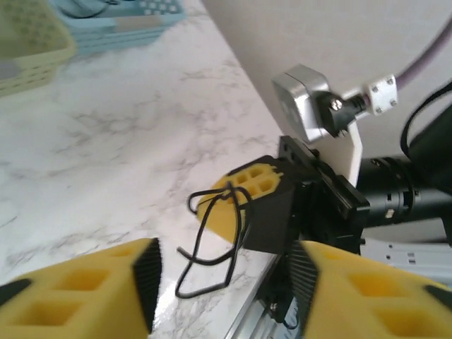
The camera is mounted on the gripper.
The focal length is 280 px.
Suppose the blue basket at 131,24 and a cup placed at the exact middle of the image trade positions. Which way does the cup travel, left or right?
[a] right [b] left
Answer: [b]
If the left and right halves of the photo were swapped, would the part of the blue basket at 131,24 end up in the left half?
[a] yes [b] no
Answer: [b]
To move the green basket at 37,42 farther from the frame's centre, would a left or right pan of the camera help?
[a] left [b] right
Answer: [b]
